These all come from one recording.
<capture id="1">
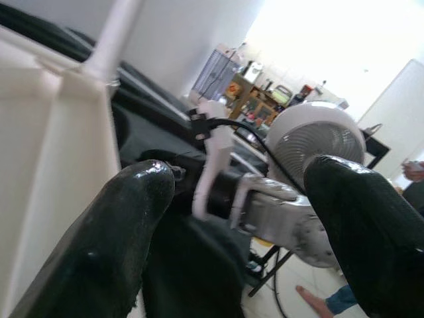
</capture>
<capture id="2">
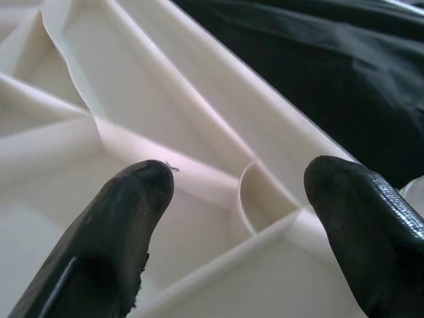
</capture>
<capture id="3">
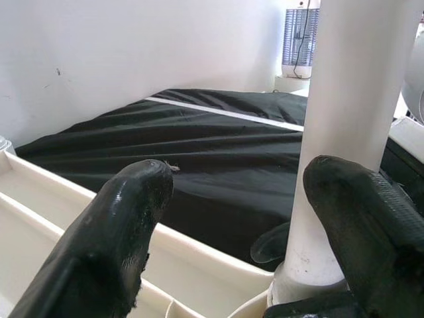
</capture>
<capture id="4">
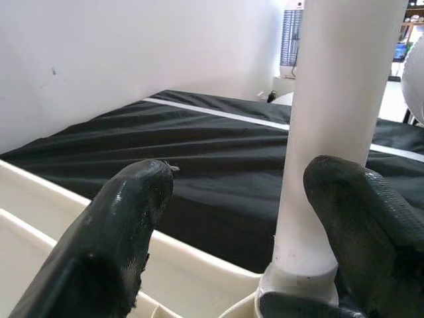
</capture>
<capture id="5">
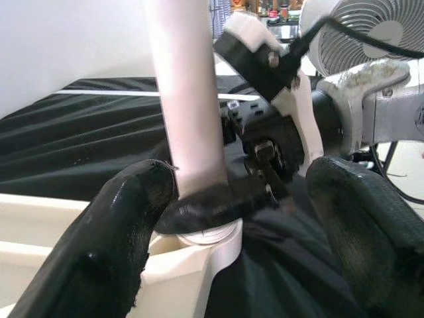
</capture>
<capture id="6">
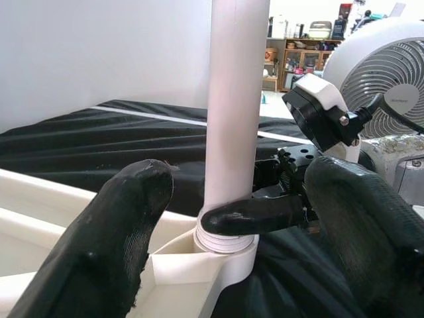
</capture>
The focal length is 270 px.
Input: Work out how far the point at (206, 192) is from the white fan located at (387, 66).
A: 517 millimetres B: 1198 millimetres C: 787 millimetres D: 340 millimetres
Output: A
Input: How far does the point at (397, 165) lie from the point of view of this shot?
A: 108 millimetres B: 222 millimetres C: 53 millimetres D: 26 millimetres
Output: B
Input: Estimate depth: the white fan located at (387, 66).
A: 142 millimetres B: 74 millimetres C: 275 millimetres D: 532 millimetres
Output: D
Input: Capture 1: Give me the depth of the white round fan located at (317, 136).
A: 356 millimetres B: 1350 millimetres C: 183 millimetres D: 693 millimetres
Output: D
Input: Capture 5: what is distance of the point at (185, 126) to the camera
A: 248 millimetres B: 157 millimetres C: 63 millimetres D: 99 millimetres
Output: B
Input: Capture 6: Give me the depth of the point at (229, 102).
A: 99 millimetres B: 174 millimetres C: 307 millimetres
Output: B
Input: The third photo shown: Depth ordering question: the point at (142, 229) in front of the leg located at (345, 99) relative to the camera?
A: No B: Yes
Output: B
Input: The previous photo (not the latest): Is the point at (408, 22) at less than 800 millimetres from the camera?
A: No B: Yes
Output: B
